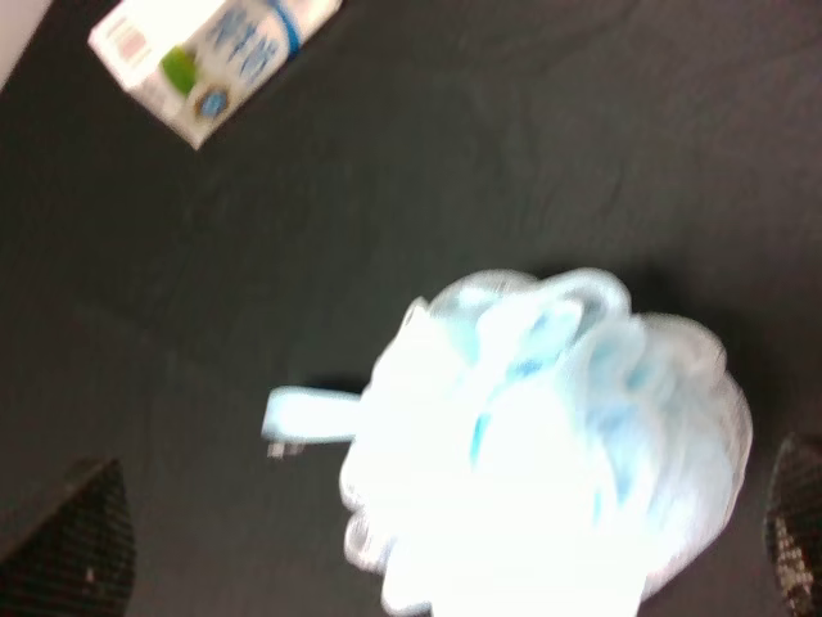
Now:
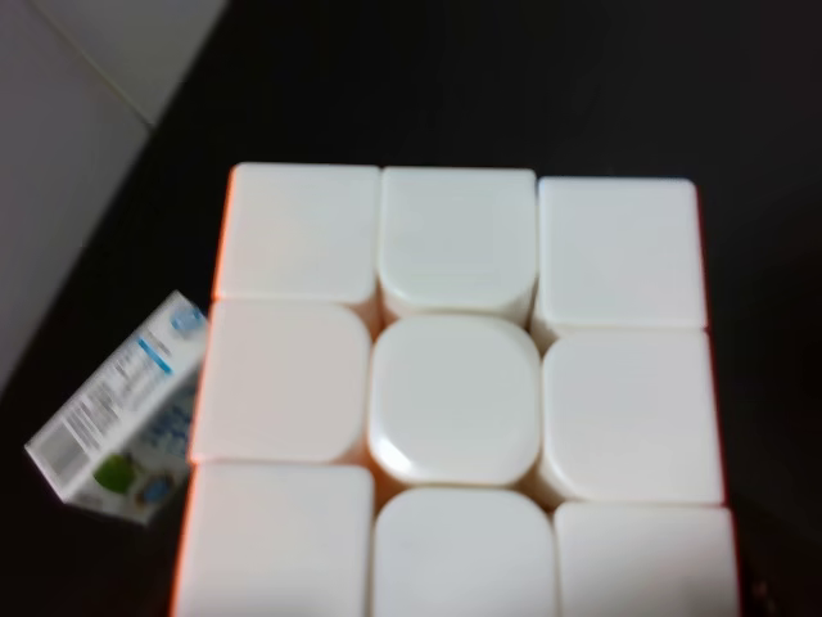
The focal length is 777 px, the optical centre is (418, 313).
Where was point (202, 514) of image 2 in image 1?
out of view
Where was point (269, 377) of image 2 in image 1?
out of view
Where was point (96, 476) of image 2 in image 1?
[164, 63]
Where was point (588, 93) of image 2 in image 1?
out of view
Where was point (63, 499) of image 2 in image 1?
[130, 82]
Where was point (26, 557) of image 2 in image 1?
[79, 164]
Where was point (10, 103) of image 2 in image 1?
out of view
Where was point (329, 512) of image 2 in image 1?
out of view
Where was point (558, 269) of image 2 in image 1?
out of view
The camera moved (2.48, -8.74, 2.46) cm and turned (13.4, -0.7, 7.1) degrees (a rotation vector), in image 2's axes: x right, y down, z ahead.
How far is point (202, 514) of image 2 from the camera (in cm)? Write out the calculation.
Same point in image 1: out of view, so can't triangulate
Estimated depth: about 7.8 cm
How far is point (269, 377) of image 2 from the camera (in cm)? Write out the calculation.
Same point in image 1: out of view, so can't triangulate
Estimated depth: about 8.4 cm
